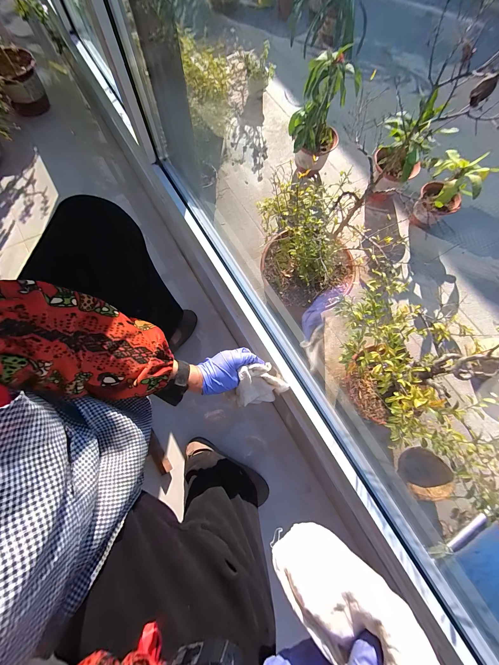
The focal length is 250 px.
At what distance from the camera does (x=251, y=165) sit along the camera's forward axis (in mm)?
1362

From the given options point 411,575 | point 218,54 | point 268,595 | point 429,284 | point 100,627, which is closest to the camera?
point 100,627

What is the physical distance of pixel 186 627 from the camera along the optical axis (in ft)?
0.876

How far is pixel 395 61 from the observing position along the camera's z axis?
71.41 inches

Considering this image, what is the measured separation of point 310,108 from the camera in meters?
1.071

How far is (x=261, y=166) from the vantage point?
4.543 feet

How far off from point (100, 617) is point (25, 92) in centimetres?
159.0

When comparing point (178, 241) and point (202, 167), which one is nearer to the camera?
point (178, 241)

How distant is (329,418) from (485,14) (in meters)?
2.794

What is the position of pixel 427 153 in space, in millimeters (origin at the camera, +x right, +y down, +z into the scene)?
(791, -800, 1108)

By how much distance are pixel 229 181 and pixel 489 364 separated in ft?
4.478

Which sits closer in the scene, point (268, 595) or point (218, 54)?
point (268, 595)

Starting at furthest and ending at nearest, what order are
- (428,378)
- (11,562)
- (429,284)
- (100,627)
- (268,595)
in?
(429,284), (428,378), (268,595), (100,627), (11,562)

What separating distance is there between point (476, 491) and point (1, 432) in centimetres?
71.5

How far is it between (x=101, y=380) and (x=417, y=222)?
5.092 feet

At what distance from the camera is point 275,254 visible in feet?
3.050

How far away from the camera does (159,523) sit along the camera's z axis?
0.352m

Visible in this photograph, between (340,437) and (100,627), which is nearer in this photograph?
(100,627)

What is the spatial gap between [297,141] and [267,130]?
394 mm

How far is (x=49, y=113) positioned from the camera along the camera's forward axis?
3.403 feet

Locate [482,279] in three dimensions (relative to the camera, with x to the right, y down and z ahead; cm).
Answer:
(114.7, -26.0, 122.4)

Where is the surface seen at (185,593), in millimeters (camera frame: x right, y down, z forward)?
(-74, 304, 289)

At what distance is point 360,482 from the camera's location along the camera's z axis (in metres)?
0.495
